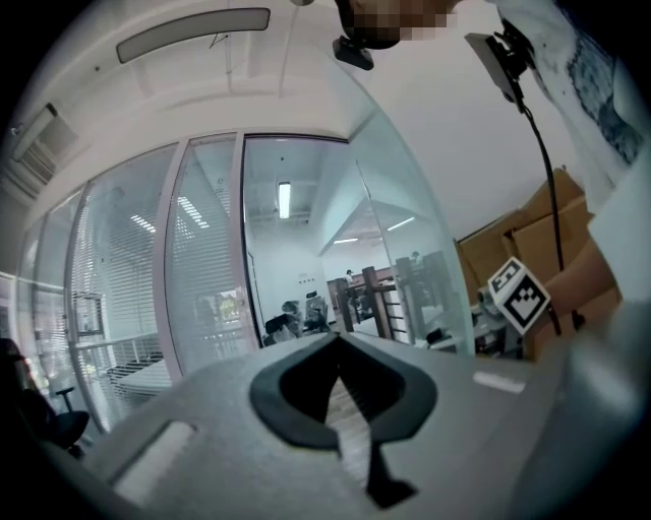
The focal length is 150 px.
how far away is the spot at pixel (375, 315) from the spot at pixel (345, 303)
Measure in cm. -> ~164.5 centimeters
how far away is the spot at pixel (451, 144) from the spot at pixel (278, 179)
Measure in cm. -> ~292.1 centimeters
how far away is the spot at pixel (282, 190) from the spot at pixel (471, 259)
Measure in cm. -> ~254.0 centimeters
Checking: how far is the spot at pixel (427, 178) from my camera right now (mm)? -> 823 millimeters, roughly.
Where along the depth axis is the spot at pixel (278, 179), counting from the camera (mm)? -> It's about 2779 millimeters away.
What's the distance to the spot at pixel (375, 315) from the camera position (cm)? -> About 192.9 centimeters.
